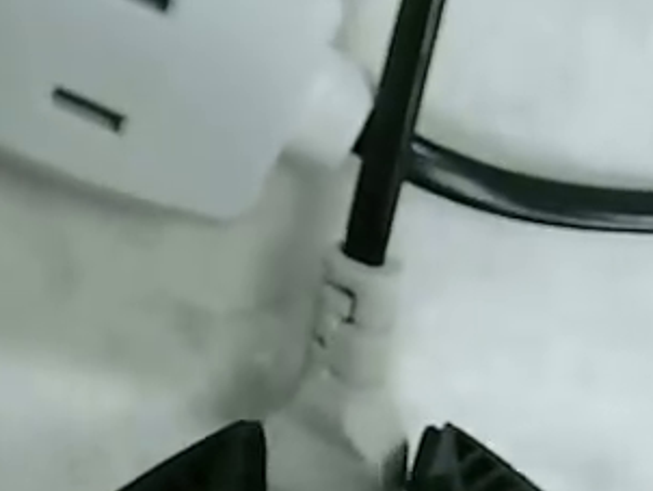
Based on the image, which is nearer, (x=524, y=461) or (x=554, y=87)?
(x=554, y=87)

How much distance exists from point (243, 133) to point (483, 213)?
0.030 meters

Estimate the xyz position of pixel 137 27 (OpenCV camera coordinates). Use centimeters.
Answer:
(-1.8, -2.1, 9.6)

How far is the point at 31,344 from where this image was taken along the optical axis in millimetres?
122

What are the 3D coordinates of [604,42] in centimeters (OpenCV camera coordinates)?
(2.9, -2.1, 10.4)

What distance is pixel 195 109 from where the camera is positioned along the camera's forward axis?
100 millimetres

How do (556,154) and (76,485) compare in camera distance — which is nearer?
(556,154)

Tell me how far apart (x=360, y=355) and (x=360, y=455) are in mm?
15

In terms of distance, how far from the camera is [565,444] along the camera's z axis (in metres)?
0.127

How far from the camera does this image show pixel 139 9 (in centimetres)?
9.6

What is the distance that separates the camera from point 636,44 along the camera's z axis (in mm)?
104

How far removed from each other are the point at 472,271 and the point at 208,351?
1.35 inches

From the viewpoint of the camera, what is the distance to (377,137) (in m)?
0.103

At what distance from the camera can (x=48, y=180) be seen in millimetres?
113

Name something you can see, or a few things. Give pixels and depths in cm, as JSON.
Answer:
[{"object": "outlet block", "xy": [40, 20], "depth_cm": 9.7}, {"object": "white plug", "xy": [347, 422], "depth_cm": 11.5}]

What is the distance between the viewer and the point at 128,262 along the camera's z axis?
0.117 m

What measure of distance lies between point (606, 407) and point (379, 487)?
0.103 ft
